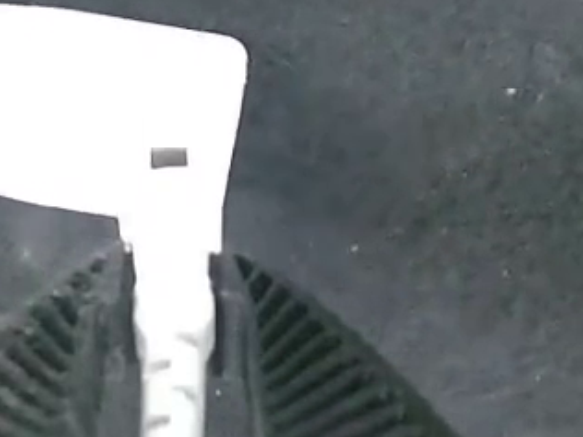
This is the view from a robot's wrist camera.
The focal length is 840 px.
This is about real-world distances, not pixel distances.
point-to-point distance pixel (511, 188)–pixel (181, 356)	7 centimeters.
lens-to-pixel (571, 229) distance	16 centimeters.
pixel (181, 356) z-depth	12 centimeters.
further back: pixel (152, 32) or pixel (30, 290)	Pixel (30, 290).
